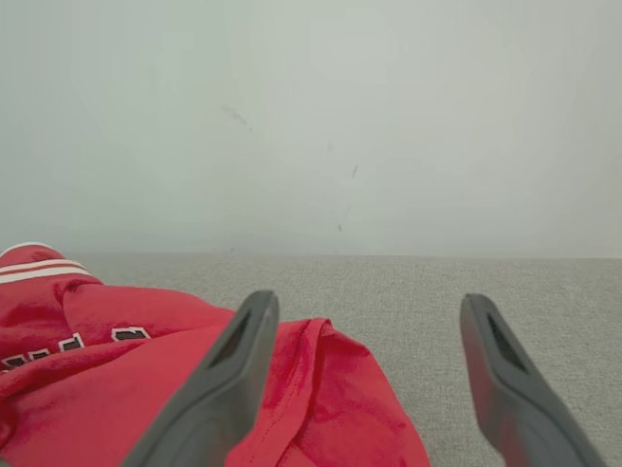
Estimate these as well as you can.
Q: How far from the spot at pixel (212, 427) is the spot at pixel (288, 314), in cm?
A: approximately 28.9 centimeters
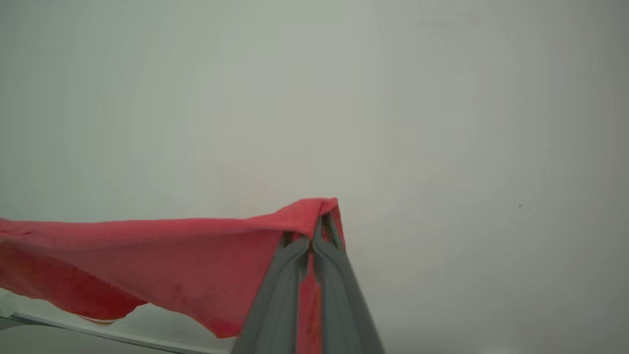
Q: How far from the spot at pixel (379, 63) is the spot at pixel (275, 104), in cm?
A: approximately 17.7 centimeters
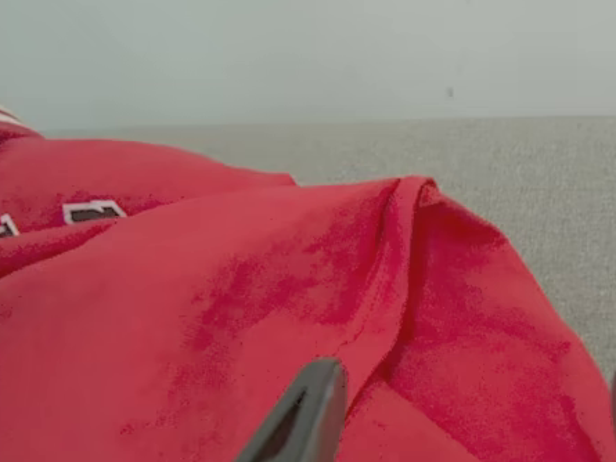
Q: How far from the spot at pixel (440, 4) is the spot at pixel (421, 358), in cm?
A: approximately 48.2 centimeters
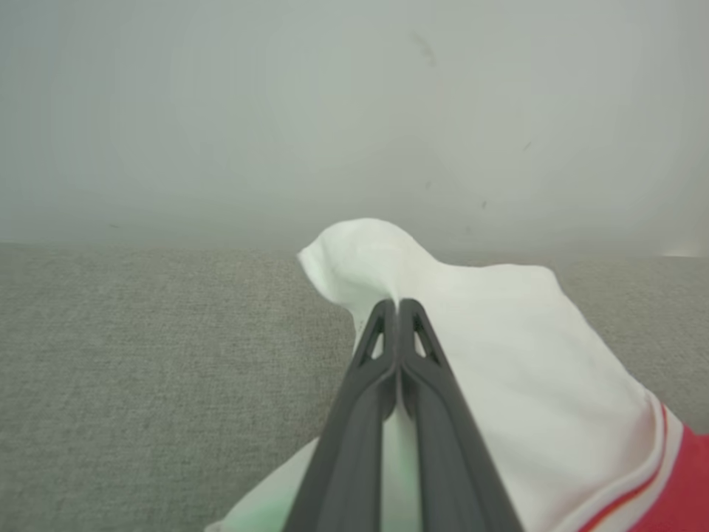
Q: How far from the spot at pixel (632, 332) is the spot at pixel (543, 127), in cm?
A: approximately 33.5 centimeters
